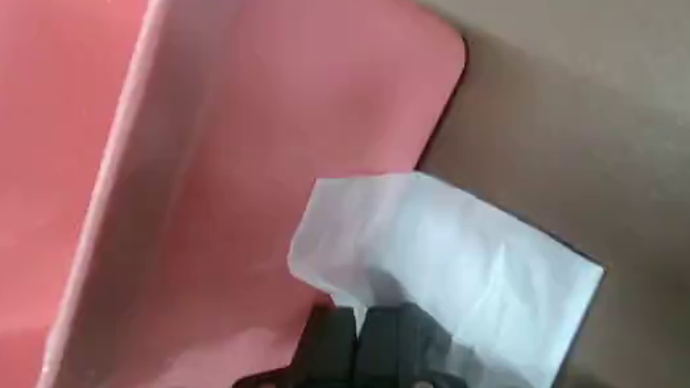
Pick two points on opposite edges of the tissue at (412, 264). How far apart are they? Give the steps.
True size ~ 8.3 cm
Opposite edges: (306, 208), (568, 348)
Size in the image = sqrt((568 - 306)**2 + (348 - 208)**2) = 297 px
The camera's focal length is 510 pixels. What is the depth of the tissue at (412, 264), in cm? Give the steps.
Distance from the camera = focal length * true size / size in the image = 510 * 8.3 / 297 = 14.3 cm
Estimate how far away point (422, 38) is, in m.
0.143
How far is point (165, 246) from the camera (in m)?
0.112
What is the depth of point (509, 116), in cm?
15.6
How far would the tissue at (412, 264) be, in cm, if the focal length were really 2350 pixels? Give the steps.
Distance from the camera = focal length * true size / size in the image = 2350 * 8.3 / 297 = 65.7 cm
